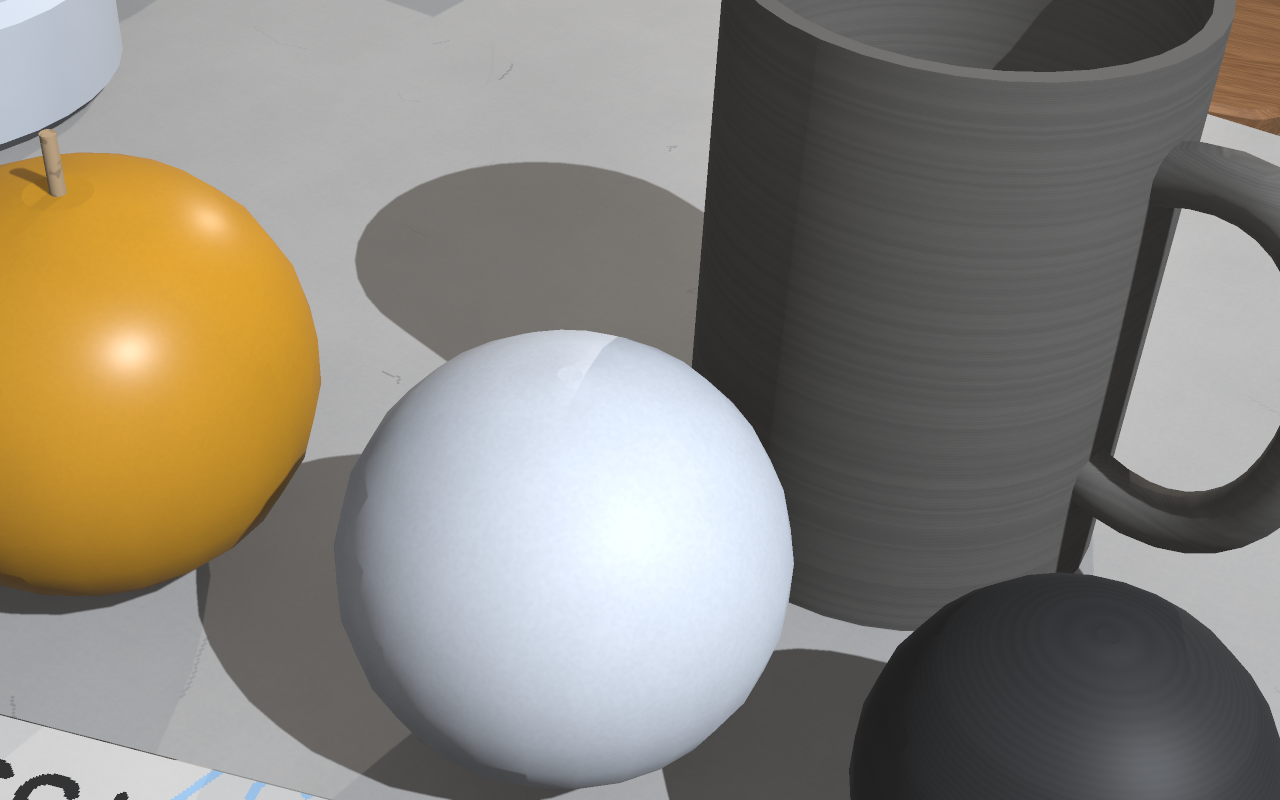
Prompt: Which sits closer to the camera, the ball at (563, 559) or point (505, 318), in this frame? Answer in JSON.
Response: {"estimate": "ball at (563, 559)"}

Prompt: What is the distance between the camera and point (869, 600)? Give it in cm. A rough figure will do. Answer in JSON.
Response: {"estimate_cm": 29}

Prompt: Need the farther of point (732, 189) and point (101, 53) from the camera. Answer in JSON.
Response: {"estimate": "point (101, 53)"}

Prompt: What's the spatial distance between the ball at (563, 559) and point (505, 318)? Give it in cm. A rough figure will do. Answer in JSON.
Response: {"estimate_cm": 15}

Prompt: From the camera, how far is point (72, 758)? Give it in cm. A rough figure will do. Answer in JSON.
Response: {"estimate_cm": 23}

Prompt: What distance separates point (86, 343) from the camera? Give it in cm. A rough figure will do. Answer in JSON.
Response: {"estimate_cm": 25}

